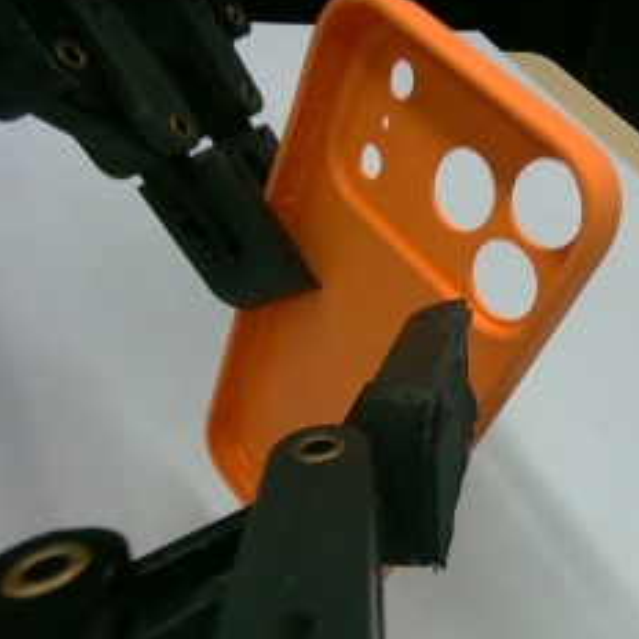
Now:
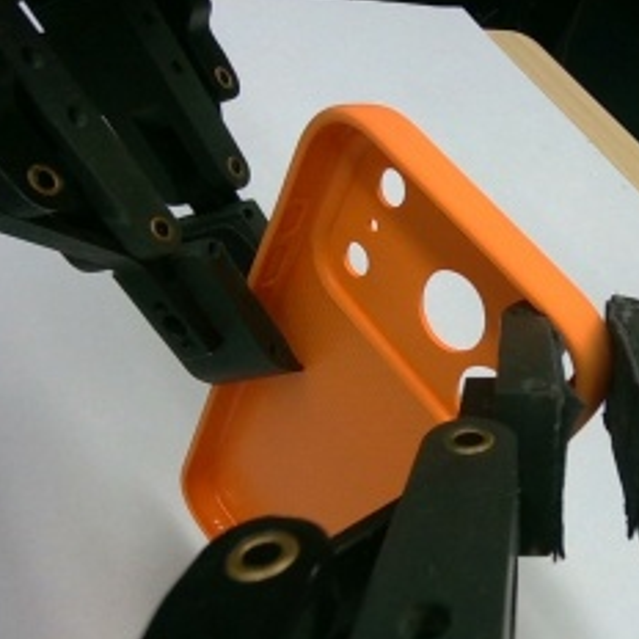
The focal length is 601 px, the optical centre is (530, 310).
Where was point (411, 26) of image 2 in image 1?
hidden
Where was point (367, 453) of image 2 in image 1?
hidden
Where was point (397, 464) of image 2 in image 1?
hidden
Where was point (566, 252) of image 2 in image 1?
hidden
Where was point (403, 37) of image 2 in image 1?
hidden
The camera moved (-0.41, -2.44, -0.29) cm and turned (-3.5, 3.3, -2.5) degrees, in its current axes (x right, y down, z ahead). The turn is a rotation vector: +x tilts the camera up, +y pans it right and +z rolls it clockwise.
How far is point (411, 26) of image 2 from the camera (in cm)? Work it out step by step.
In image 1: hidden, so can't triangulate
Depth by eye: about 51.6 cm
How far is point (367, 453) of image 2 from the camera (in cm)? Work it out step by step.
In image 1: hidden, so can't triangulate
Depth by eye: about 14.9 cm
